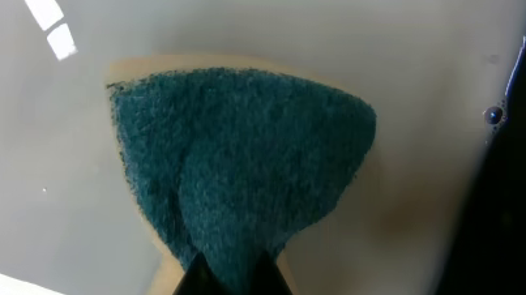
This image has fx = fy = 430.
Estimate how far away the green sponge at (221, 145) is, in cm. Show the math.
Real size ≈ 4.8 cm
Endpoints: (147, 219), (292, 77)
Size in the image = sqrt((292 - 147)^2 + (219 - 77)^2) = 203 px
Distance from the camera = focal length * real size / size in the image = 430 * 4.8 / 203 = 10.2 cm
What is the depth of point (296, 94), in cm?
10.1
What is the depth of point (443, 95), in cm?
12.5
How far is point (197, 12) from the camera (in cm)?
11.7
